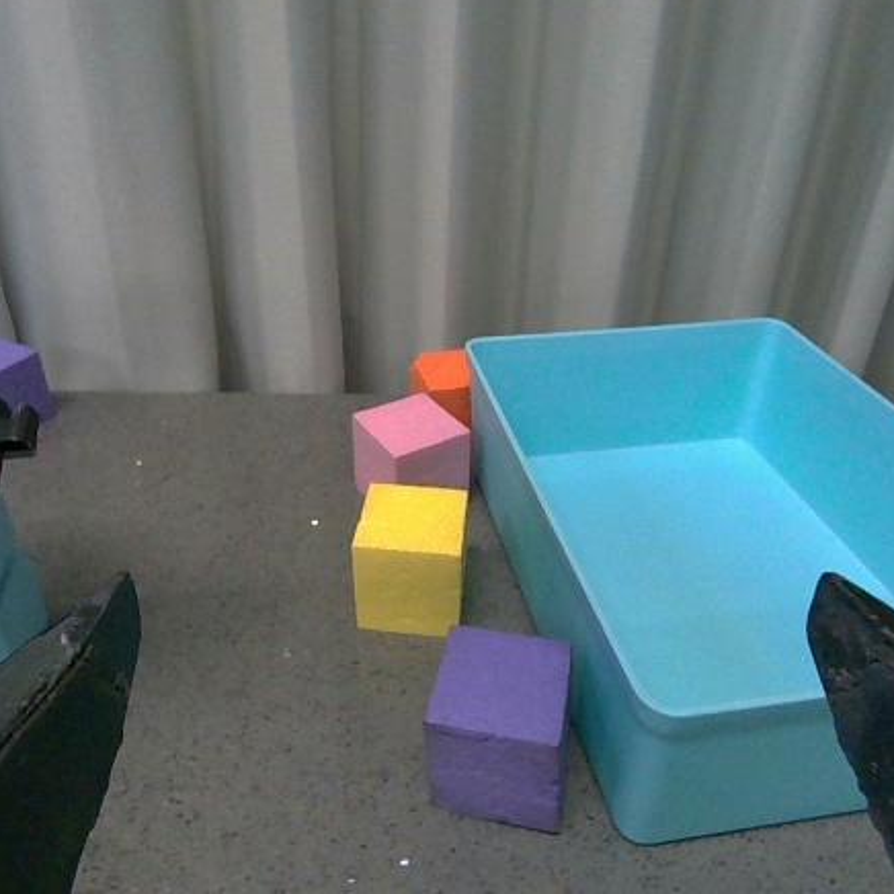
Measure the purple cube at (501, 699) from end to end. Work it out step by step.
Physical size: about 8.2 cm
Endpoints: (487, 820), (509, 634)
Size in the image = sqrt((509 - 487)^2 + (820 - 634)^2) = 187 px
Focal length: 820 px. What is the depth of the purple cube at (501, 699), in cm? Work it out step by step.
Depth = focal length * physical size / size in the image = 820 * 8.2 / 187 = 36.0 cm
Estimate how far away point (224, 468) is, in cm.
61.9
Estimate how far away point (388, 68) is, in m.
0.619
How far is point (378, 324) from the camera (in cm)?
73.3
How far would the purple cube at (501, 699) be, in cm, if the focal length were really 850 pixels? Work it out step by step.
Depth = focal length * physical size / size in the image = 850 * 8.2 / 187 = 37.3 cm
